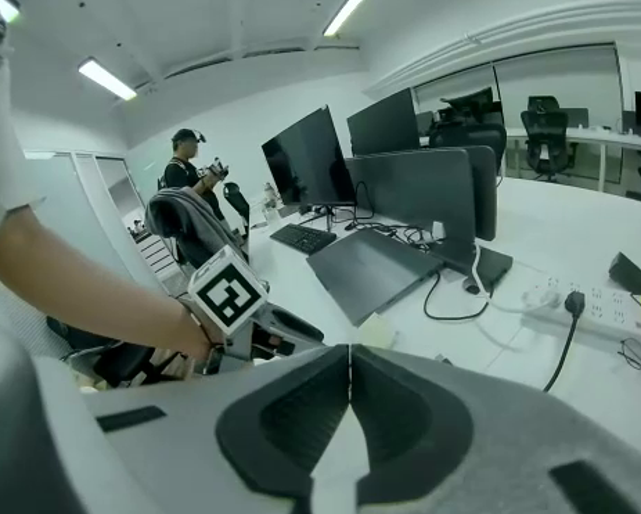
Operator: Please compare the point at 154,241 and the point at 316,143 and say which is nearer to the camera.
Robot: the point at 316,143
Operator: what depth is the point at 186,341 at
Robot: 9.0 inches
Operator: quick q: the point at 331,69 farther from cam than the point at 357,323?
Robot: yep
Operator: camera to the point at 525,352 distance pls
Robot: 8.6 inches
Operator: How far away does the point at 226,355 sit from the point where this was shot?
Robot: 9.1 inches
